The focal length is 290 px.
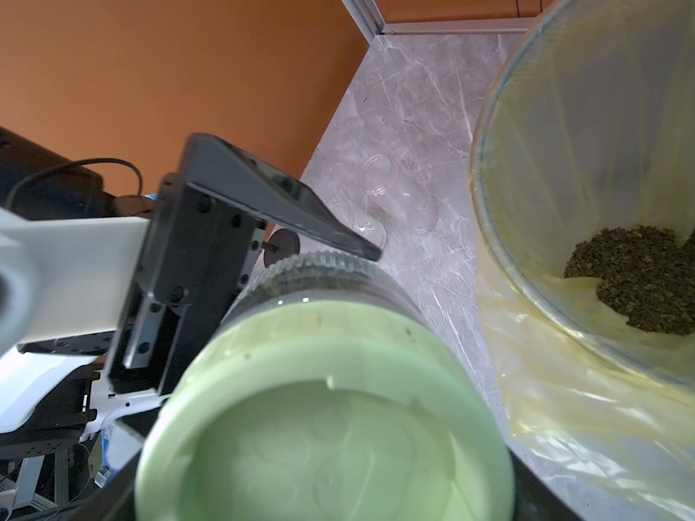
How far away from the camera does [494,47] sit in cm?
53.0

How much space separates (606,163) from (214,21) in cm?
63.7

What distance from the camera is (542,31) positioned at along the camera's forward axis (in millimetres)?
208

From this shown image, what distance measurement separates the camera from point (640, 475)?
5.15 inches

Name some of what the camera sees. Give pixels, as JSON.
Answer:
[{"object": "pale green lid", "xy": [323, 428]}]

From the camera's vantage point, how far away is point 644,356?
14.6 cm

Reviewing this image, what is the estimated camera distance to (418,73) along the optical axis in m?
0.612

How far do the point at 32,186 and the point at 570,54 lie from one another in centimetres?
34.7

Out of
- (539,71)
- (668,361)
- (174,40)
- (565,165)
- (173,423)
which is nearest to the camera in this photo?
(173,423)

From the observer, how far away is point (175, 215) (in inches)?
4.64

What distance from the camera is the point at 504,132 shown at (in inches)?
8.67

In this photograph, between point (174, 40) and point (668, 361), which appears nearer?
point (668, 361)

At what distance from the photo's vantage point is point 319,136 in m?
0.788

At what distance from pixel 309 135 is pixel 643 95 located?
640 millimetres

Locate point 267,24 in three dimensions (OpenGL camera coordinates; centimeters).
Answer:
(-16.7, 45.7, -58.3)

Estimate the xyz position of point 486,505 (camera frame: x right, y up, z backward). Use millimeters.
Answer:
(29, -48, -65)

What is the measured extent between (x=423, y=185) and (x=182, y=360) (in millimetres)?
491

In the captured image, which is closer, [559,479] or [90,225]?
[90,225]
